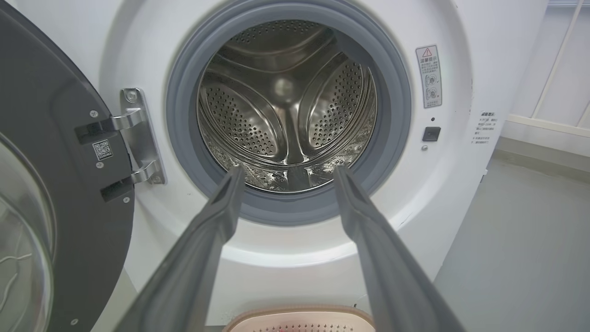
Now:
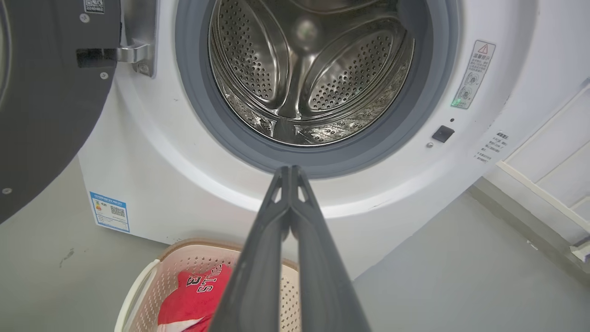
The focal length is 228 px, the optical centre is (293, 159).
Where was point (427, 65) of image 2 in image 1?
[384, 85]
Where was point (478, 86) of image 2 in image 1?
[440, 83]
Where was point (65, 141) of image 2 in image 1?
[110, 263]
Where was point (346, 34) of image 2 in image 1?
[318, 75]
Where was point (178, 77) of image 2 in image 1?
[185, 175]
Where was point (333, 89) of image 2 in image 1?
[327, 123]
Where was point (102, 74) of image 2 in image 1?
[125, 199]
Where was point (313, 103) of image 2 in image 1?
[314, 142]
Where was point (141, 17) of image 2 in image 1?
[142, 142]
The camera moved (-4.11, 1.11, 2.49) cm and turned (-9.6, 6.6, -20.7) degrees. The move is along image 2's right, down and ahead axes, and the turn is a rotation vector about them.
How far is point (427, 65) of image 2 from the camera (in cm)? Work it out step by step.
In image 1: (384, 85)
Lens distortion: small
Without the rotation = (384, 85) rotated by (9.6, -6.6, 20.7) degrees = (386, 79)
Shift in x = 386 − 427 = -41 px
Pixels from centre = 386 − 293 = 93 px
Depth = (focal length × move right − pixels from centre × move ahead) ÷ shift = (228 × (-4.11) − 93 × 2.49) ÷ (-41) = (-937.08 − 231.57) ÷ (-41) = -1168.65 ÷ (-41) = 28.5 cm
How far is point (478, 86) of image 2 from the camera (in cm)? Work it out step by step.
In image 1: (440, 83)
Lens distortion: too large to triangulate
Depth by eye ≈ 28.6 cm
